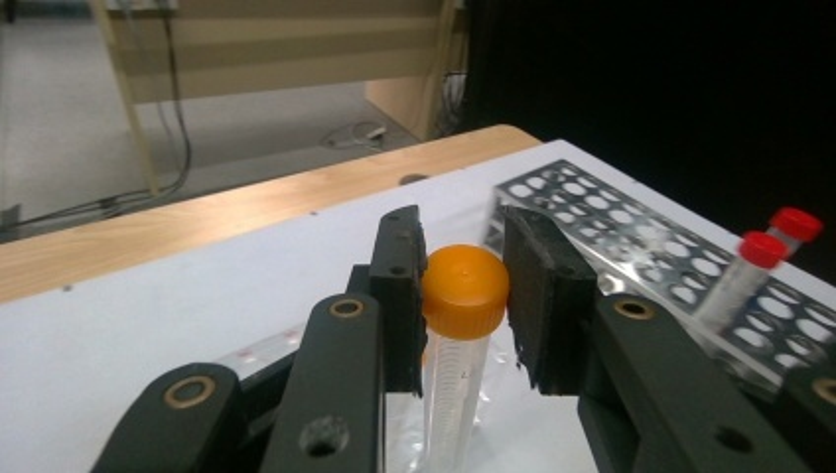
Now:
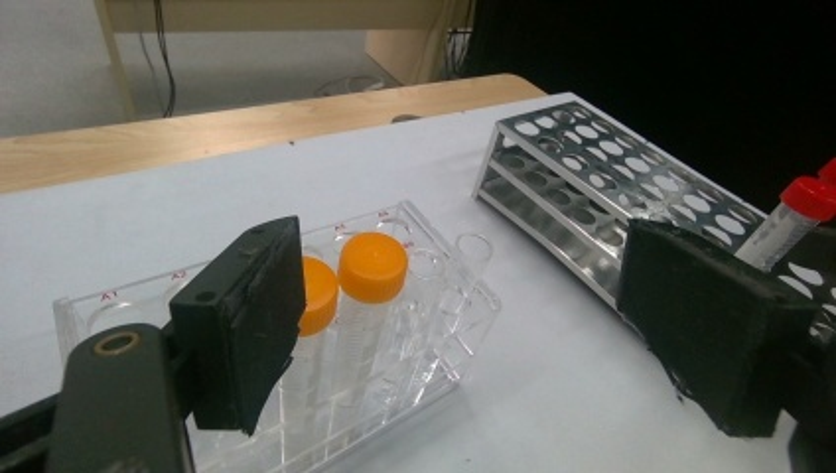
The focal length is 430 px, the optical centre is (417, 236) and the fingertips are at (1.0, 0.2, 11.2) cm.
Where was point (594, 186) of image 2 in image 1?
[583, 238]
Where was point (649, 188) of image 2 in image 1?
[632, 237]
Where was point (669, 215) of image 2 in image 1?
[650, 262]
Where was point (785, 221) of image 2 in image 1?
[743, 270]
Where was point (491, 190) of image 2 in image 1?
[494, 243]
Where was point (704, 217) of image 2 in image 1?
[682, 261]
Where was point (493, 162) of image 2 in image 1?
[493, 221]
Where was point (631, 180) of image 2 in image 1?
[616, 231]
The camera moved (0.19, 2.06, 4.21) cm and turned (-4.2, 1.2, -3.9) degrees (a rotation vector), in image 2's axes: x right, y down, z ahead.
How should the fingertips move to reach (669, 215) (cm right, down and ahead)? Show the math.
In image 1: (650, 262)
Lens distortion: small
With the camera's turn undone = (650, 262) rotated by (4.2, -1.2, 3.9) degrees = (637, 246)
Shift in x = 637 - 669 = -32 px
Pixels from centre = 637 - 417 = 220 px
Depth = (focal length * move right - pixels from centre * move ahead) / shift = (430 * 0.19 - 220 * 4.21) / (-32) = (81.7 - 926.2) / (-32) = -844.5 / (-32) = 26.4 cm
Right of the camera = (x - centre x) * depth / focal length = (669 - 417) * 26.4 / 430 = 15.5 cm
Down from the camera = (y - centre y) * depth / focal length = (215 - 236) * 26.4 / 430 = -1.3 cm
Offset = (right, down, depth) - fingertips = (15.5, -1.3, 26.4) - (1.0, 0.2, 11.2) = (14.5, -1.5, 15.2) cm
Between the fingers? no
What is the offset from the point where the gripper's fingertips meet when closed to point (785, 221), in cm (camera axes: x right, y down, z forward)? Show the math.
In image 1: (743, 270)
Lens distortion: small
With the camera's turn undone = (743, 270) rotated by (4.2, -1.2, 3.9) degrees = (726, 259)
Shift in x = 726 - 785 = -59 px
Pixels from centre = 726 - 417 = 309 px
Depth = (focal length * move right - pixels from centre * move ahead) / shift = (430 * 0.19 - 309 * 4.21) / (-59) = (81.7 - 1300.89) / (-59) = -1219.19 / (-59) = 20.7 cm
Right of the camera ≈ 17.9 cm
Down from the camera ≈ -0.7 cm
Offset = (right, down, depth) - fingertips = (17.9, -0.7, 20.7) - (1.0, 0.2, 11.2) = (16.9, -0.9, 9.5) cm
Between the fingers? no
